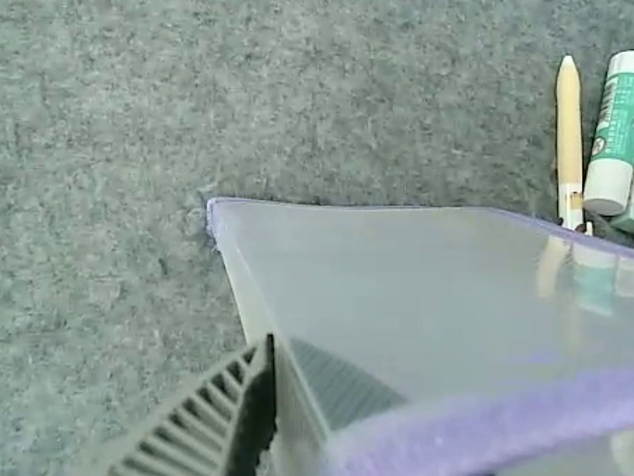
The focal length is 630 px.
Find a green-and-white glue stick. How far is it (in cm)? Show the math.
Location: (615, 146)
Edges: (602, 214), (633, 51)
Apparent size = sqrt((633 - 602)^2 + (214 - 51)^2) = 166 px
Physical size ≈ 8.3 cm
Depth = focal length * physical size / apparent size = 630 * 8.3 / 166 = 31.5 cm
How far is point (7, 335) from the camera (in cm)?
24.8
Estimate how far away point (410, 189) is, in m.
0.293
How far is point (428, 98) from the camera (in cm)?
30.3
